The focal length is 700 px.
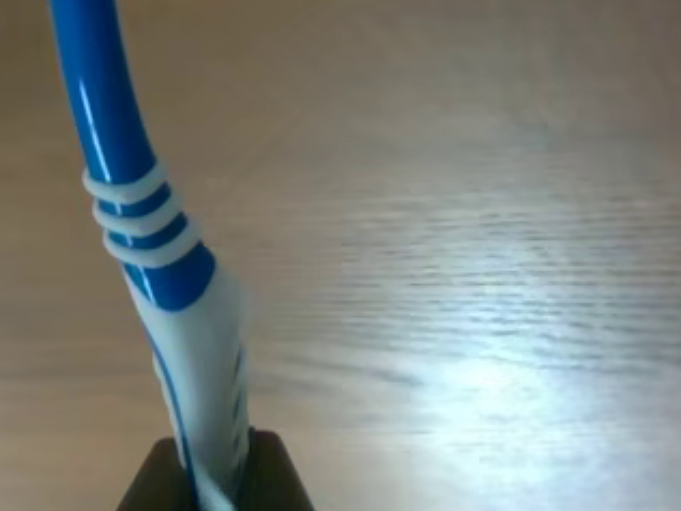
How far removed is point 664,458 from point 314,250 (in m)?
0.15

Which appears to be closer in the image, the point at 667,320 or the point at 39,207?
the point at 39,207

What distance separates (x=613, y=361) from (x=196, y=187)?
0.503 ft

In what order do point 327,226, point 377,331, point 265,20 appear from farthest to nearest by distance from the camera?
1. point 377,331
2. point 327,226
3. point 265,20

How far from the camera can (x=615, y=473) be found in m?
0.28

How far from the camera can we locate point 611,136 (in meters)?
0.22

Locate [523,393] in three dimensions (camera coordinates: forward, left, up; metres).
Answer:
(0.263, -0.061, -0.048)

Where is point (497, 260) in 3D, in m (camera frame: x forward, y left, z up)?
(0.236, -0.048, -0.001)

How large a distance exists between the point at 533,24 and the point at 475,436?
0.480ft

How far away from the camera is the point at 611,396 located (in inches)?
10.51

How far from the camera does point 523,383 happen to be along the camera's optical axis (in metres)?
0.26

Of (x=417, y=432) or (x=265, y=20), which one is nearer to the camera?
(x=265, y=20)

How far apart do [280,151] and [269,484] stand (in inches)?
5.64

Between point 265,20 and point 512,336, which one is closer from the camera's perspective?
point 265,20

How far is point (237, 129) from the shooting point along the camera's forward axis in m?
0.20

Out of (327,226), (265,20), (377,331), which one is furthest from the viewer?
(377,331)

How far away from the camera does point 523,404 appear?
26.6cm

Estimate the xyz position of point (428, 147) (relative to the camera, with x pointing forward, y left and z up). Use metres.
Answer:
(0.215, -0.025, 0.032)

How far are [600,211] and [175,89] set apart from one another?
0.441 ft

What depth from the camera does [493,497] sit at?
286 mm

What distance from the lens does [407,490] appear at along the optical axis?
280mm

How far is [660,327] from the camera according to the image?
10.05 inches

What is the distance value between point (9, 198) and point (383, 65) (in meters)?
0.12
